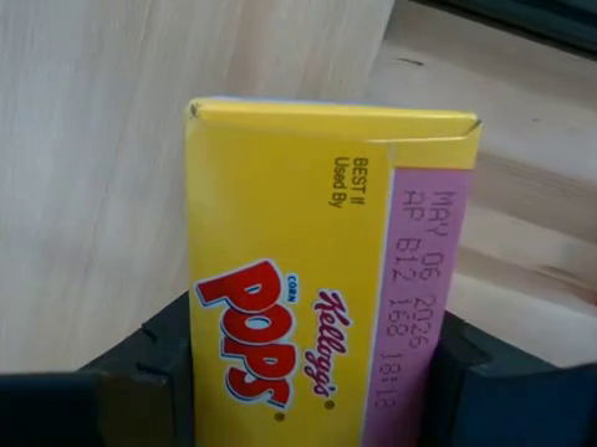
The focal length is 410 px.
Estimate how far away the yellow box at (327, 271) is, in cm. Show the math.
True size ~ 4.1 cm
Opposite edges: (190, 271), (452, 271)
Size in the image = 452 - 190 = 262 px
Depth = focal length * true size / size in the image = 410 * 4.1 / 262 = 6.4 cm
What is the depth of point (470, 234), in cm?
24.9
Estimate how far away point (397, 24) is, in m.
0.227
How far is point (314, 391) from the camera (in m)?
0.068
